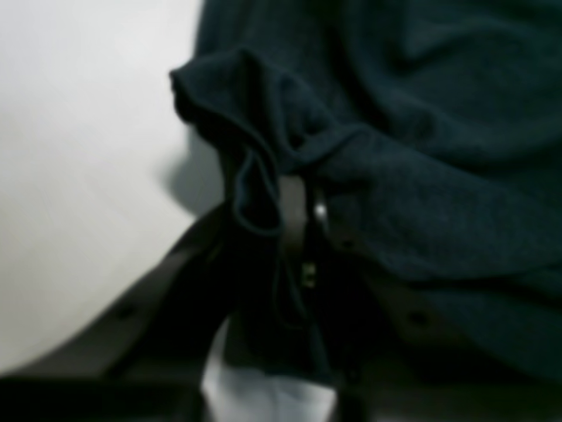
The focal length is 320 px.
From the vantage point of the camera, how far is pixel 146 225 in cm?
11.3

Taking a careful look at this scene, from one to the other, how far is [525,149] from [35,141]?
20.0cm

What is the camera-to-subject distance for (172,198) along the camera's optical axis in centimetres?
11.7

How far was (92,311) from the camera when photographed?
0.10 meters

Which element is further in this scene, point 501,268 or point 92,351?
point 501,268

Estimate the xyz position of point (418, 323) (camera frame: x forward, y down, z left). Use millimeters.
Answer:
(62, 22, -27)

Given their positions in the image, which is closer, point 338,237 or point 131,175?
point 338,237

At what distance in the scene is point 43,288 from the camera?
10.4 cm

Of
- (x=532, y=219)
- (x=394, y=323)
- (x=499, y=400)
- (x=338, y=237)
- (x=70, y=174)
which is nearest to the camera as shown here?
(x=499, y=400)

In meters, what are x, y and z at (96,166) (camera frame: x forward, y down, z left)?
(0.114, -0.016, 0.068)

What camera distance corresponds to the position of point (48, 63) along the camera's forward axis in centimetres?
11.8

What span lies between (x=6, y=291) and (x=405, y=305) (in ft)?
0.40

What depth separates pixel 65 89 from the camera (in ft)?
0.38

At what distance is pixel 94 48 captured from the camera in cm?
12.2

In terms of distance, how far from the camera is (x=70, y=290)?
105 millimetres

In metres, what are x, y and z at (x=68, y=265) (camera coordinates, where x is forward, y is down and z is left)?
(0.107, 0.019, 0.073)

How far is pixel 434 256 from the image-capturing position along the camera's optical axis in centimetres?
12.9

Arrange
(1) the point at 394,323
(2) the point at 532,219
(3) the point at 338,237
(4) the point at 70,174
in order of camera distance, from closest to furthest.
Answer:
1. (1) the point at 394,323
2. (3) the point at 338,237
3. (4) the point at 70,174
4. (2) the point at 532,219

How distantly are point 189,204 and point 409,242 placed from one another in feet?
0.29

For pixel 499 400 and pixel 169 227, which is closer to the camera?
pixel 499 400

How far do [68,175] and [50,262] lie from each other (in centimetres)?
3.1

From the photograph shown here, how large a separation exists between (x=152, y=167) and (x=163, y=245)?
3.0cm

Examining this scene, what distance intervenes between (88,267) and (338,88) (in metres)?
0.12
